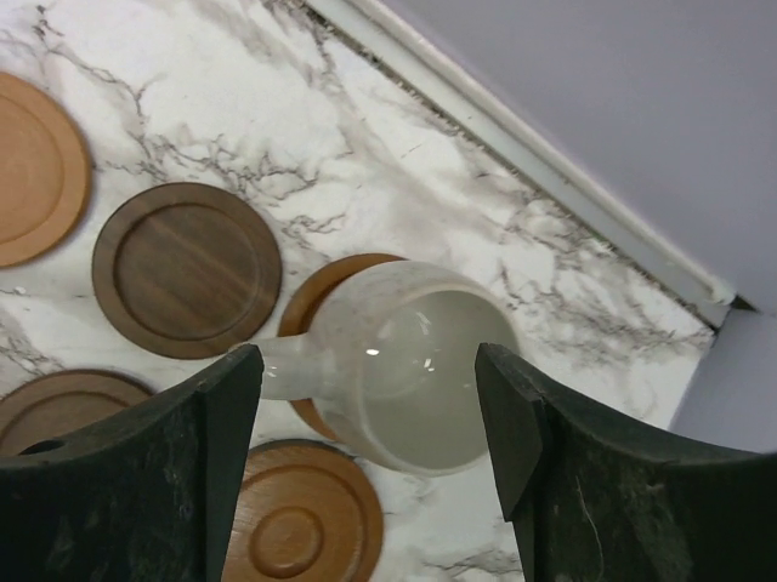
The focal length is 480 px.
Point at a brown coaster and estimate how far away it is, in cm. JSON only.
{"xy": [187, 260], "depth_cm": 24.1}
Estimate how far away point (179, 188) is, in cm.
23.9
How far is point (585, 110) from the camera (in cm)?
27.8
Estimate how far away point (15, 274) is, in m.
0.22
